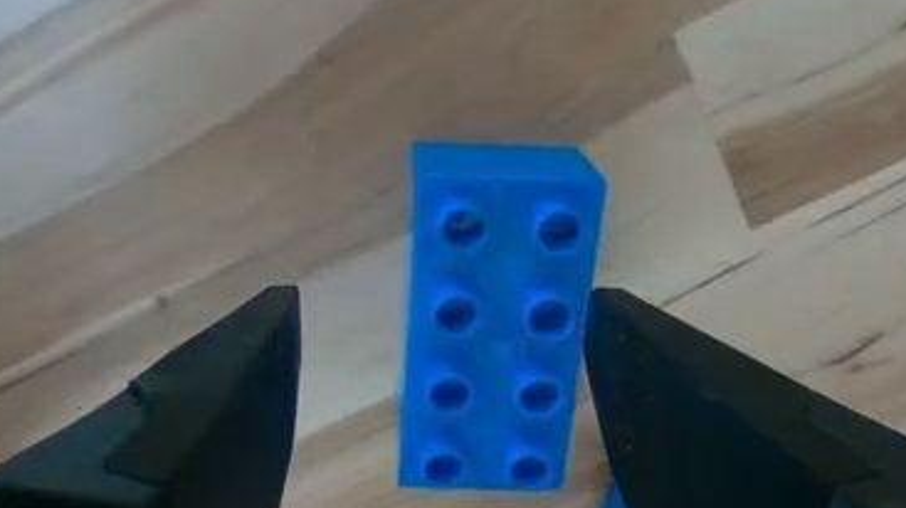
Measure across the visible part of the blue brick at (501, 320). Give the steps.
Actual size ~ 6.1 cm
Edges: (493, 490), (510, 143)
Size in the image = sqrt((510 - 493)**2 + (490 - 143)**2) = 347 px
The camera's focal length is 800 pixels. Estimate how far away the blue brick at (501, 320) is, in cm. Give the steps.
Distance = focal length * actual size / size in the image = 800 * 6.1 / 347 = 14.1 cm
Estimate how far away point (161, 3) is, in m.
0.140
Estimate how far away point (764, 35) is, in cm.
14.3
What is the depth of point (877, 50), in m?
0.144
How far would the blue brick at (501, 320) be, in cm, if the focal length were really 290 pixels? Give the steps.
Distance = focal length * actual size / size in the image = 290 * 6.1 / 347 = 5.1 cm
